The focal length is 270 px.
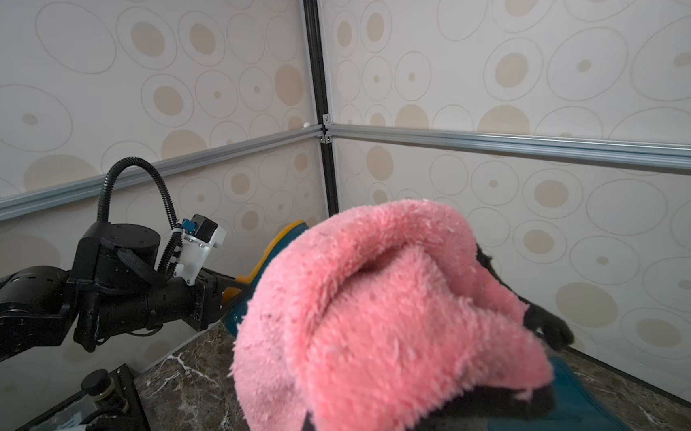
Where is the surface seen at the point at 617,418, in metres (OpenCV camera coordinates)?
(0.479, 0.335, 0.469)

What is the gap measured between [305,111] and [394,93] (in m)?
0.305

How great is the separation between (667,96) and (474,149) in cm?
29.6

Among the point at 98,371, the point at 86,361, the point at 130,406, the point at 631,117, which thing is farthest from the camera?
the point at 86,361

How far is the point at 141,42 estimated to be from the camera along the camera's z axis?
0.564m

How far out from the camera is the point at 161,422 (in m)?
0.548

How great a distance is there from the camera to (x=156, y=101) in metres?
0.603

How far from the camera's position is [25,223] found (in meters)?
0.501

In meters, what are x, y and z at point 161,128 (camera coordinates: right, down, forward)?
(-0.418, -0.185, 0.621)

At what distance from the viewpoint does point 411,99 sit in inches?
27.67

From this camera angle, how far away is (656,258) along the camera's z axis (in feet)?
1.598

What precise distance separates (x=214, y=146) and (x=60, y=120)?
0.915 ft

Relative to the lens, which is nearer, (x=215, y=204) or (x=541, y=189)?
(x=541, y=189)

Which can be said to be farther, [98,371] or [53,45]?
[98,371]

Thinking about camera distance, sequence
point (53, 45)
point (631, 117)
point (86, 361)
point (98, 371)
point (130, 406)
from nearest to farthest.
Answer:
point (631, 117) < point (53, 45) < point (98, 371) < point (130, 406) < point (86, 361)

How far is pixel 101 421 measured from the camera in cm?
40.3

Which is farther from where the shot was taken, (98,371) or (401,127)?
(401,127)

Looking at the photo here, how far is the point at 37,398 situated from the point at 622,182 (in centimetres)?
122.5

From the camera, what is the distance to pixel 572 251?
1.885 ft

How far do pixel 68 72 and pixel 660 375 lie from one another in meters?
1.261

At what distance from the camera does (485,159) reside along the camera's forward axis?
63.2 cm

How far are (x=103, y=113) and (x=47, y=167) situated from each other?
0.134 m

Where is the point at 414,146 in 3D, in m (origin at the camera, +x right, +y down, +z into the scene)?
(0.190, -0.176, 0.747)
